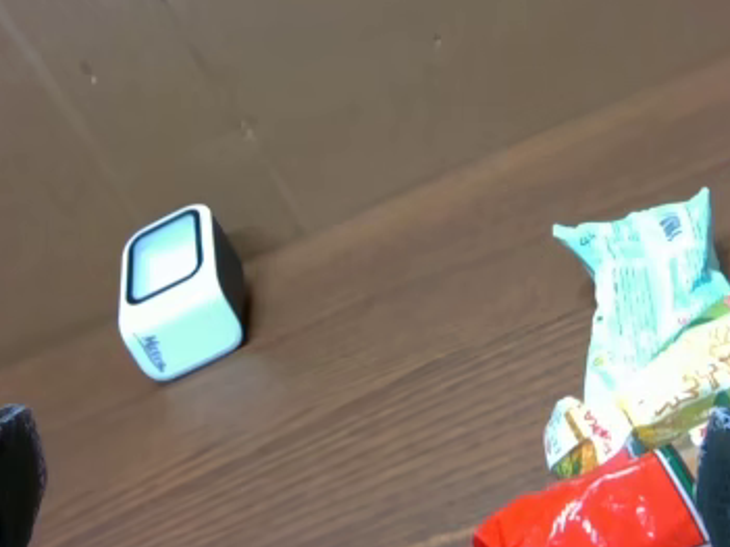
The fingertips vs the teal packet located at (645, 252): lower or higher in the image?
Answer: Lower.
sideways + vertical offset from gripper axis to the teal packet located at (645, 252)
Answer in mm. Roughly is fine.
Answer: Right: 142 mm and down: 100 mm.
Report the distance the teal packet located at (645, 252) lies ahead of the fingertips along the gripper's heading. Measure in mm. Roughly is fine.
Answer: 234 mm.
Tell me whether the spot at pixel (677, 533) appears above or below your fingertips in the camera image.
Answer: Below.
